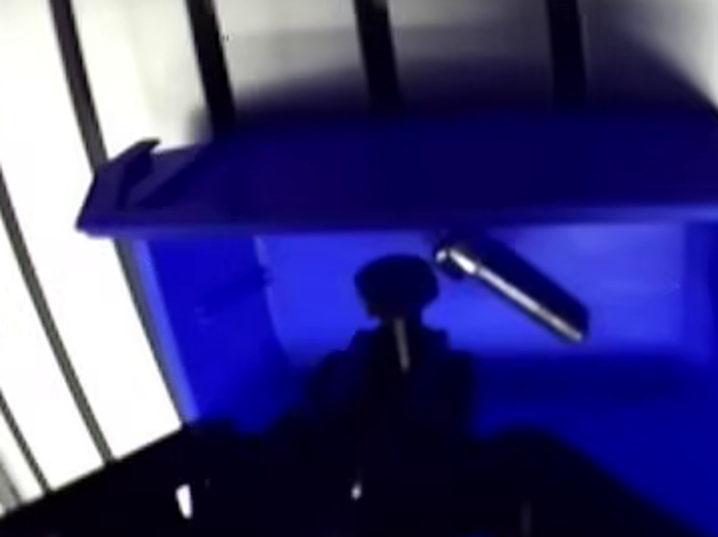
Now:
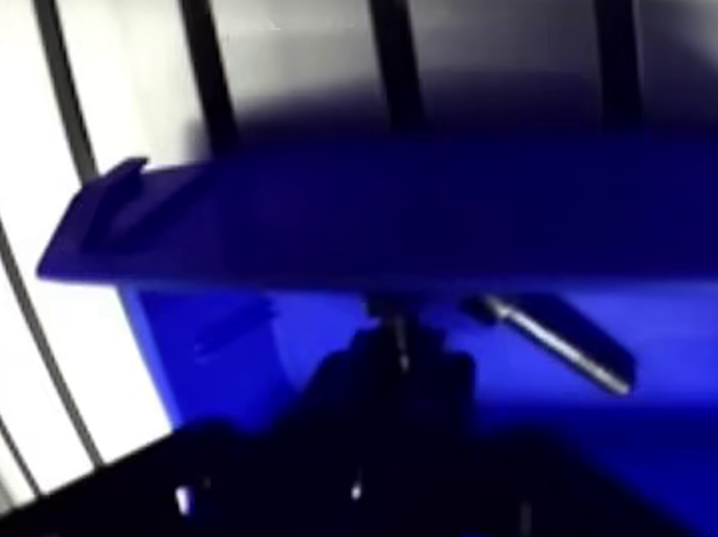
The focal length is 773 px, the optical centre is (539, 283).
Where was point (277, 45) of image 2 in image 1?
[273, 40]
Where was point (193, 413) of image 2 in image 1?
[197, 374]
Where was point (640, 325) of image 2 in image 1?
[593, 278]
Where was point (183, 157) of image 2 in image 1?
[188, 140]
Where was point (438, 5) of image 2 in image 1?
[413, 3]
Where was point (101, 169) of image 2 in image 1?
[111, 154]
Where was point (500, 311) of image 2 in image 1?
[468, 267]
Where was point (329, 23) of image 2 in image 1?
[319, 21]
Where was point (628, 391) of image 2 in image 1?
[582, 339]
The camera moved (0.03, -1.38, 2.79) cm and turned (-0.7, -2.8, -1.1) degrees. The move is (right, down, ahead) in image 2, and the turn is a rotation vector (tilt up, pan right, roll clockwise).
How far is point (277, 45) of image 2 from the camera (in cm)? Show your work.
Match in image 1: (273, 40)
Lens distortion: too large to triangulate
Estimated depth ≈ 17.0 cm
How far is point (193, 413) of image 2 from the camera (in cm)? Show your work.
Match in image 1: (197, 374)
Lens distortion: too large to triangulate
Estimated depth ≈ 18.8 cm
